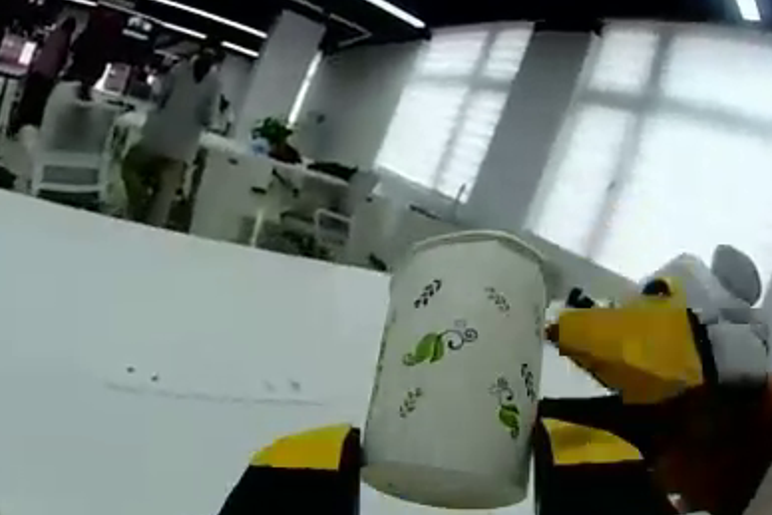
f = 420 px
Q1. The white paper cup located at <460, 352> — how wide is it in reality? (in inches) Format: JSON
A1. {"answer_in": 1.8}

